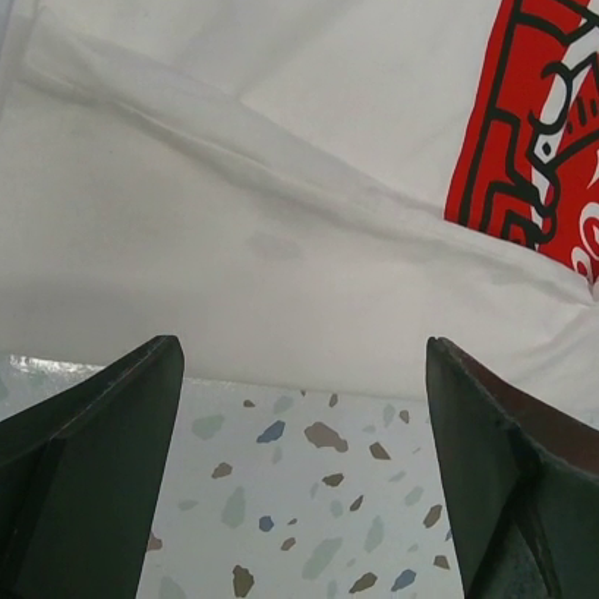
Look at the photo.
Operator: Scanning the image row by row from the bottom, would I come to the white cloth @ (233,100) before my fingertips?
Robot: No.
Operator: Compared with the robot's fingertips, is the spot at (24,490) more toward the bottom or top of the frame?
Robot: The spot at (24,490) is nearer the bottom of the frame than the robot's fingertips.
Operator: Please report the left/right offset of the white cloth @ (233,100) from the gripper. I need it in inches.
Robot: 1.3 in left to line up with the white cloth @ (233,100).
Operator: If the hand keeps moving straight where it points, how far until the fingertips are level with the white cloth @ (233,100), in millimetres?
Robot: Roughly 132 mm ahead of the tips.
